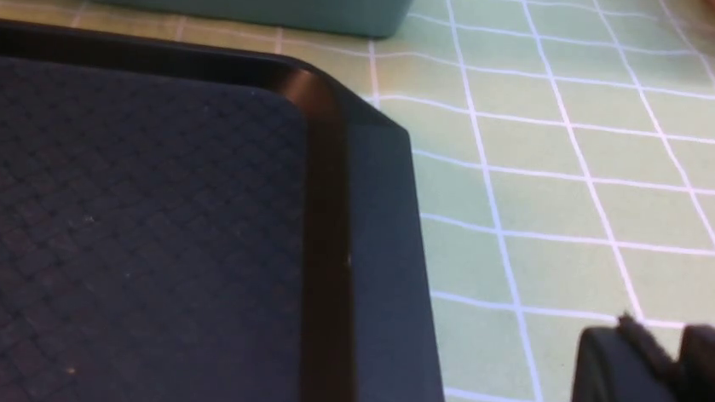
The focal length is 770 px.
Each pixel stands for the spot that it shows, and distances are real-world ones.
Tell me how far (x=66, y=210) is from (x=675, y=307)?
22.7 cm

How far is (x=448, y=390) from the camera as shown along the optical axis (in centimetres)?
25.2

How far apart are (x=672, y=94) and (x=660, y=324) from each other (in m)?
0.170

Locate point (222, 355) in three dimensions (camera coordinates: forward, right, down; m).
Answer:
(0.239, -0.041, 0.047)

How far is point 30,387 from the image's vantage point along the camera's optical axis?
0.221 metres

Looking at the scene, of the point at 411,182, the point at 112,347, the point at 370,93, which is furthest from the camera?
the point at 370,93

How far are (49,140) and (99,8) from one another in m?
0.105

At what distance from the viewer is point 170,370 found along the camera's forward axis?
232 millimetres

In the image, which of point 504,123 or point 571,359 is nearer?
point 571,359

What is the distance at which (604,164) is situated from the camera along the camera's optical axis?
13.98 inches

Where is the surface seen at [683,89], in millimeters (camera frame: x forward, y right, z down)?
(414, 175, -60)

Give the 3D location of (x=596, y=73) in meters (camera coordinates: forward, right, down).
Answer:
(0.413, 0.128, -0.069)

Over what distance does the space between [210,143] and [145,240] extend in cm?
5.9

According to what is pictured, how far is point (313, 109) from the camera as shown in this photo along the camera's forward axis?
1.108 feet

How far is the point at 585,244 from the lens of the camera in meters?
0.314

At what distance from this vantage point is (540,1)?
0.468m

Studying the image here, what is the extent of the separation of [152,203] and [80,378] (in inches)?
2.91

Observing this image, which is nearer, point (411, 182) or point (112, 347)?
point (112, 347)

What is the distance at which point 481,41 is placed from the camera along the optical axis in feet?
1.381

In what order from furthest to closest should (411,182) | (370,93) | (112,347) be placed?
(370,93) → (411,182) → (112,347)

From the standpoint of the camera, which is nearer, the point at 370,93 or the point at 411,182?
the point at 411,182

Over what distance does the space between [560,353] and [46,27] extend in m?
0.246

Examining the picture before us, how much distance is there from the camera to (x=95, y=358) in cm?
23.0
